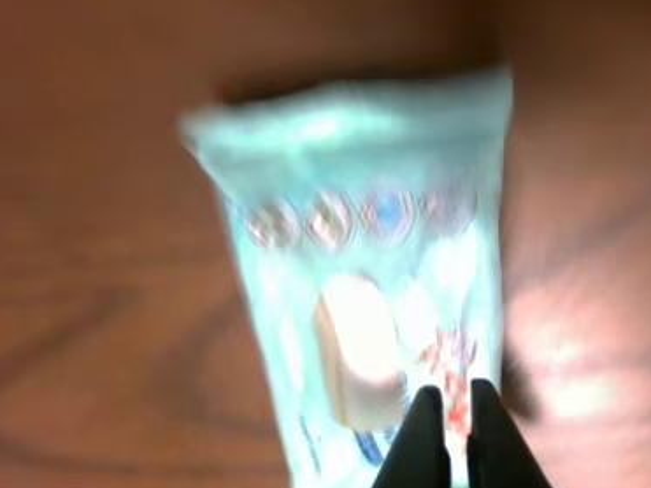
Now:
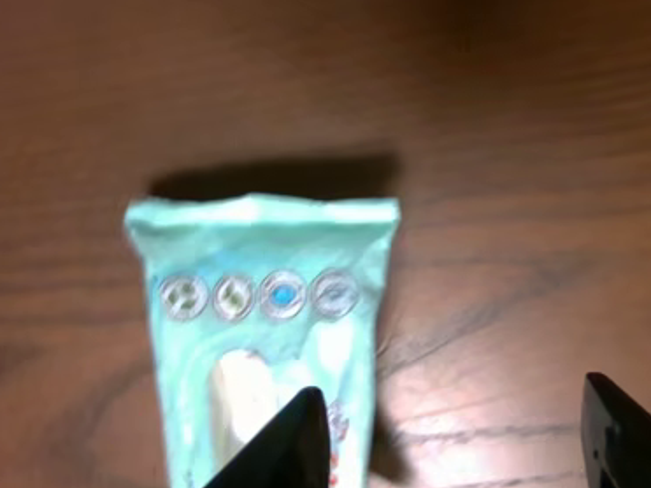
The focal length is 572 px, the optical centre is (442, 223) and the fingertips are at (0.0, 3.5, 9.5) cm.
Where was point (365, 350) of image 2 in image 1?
[490, 262]
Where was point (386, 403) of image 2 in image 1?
[508, 333]
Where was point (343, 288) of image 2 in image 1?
[458, 198]
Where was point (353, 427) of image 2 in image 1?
[482, 349]
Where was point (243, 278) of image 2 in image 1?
[339, 197]
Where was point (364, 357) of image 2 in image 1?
[488, 270]
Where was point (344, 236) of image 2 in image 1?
[453, 138]
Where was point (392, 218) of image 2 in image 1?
[501, 107]
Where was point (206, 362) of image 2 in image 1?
[308, 297]
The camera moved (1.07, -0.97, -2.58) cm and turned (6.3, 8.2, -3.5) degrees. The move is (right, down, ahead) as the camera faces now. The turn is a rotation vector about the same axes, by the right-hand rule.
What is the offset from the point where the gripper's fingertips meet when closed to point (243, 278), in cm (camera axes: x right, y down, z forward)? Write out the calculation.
Match in image 1: (339, 197)
Lens distortion: small
Corrected for the turn = (339, 197) rotated by (-6.3, -8.2, 3.5) degrees = (251, 251)
Shift in y = 251 - 278 = -27 px
Pixels from centre = 251 - 223 = 28 px
Depth = (focal length * move down - pixels from centre * move ahead) / shift = (572 * (-0.97) - 28 * (-2.58)) / (-27) = (-554.84 - (-72.24)) / (-27) = -482.6 / (-27) = 17.9 cm
Right of the camera = (x - centre x) * depth / focal length = (243 - 442) * 17.9 / 572 = -6.2 cm
Down from the camera = (y - centre y) * depth / focal length = (278 - 223) * 17.9 / 572 = 1.7 cm
Offset = (right, down, depth) - fingertips = (-6.2, 1.7, 17.9) - (0.0, 3.5, 9.5) = (-6.2, -1.8, 8.4) cm
If I closed now, would that point be between the fingertips? no
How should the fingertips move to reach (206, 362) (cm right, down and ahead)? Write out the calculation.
Match in image 1: (308, 297)
Lens distortion: small
Corrected for the turn = (308, 297) rotated by (-6.3, -8.2, 3.5) degrees = (208, 356)
Shift in y = 356 - 362 = -6 px, too small to triangulate
Estimated depth ≈ 18.0 cm
Right of the camera = (x - centre x) * depth / focal length = (206 - 442) * 18.0 / 572 = -7.4 cm
Down from the camera = (y - centre y) * depth / focal length = (362 - 223) * 18.0 / 572 = 4.4 cm
Offset = (right, down, depth) - fingertips = (-7.4, 4.4, 18.0) - (0.0, 3.5, 9.5) = (-7.4, 0.9, 8.5) cm
If I closed now, would that point be between the fingertips? no
